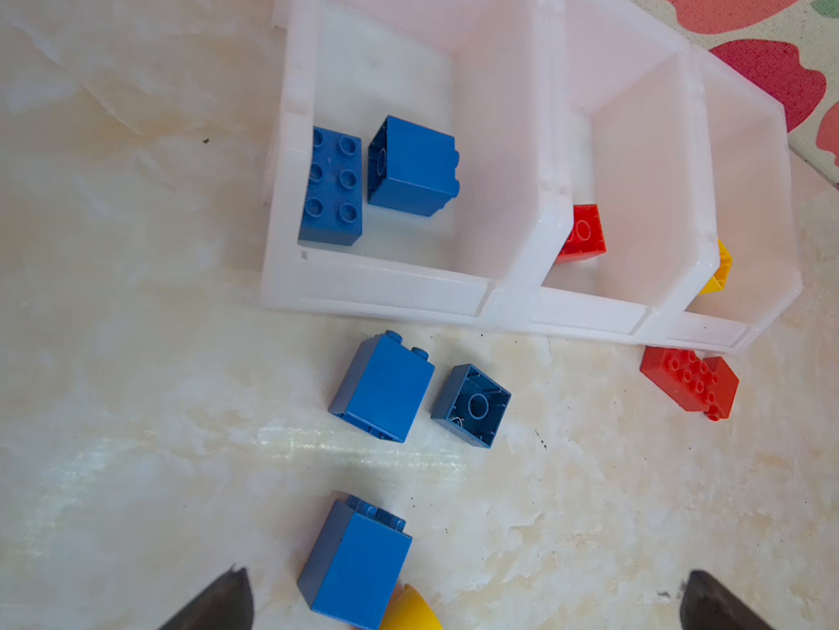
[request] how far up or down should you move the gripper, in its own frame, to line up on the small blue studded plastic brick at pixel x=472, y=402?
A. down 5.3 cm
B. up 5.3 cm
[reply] A
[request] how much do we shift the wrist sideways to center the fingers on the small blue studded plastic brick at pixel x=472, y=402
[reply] right 0.3 cm
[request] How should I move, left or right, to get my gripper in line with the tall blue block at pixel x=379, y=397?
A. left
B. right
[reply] A
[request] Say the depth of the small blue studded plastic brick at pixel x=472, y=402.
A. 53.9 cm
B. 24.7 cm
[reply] B
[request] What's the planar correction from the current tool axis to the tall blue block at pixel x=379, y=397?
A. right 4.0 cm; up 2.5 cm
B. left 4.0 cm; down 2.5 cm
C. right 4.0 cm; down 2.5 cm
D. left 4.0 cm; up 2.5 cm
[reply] B
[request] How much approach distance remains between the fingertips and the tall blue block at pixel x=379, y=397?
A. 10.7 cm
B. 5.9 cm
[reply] A
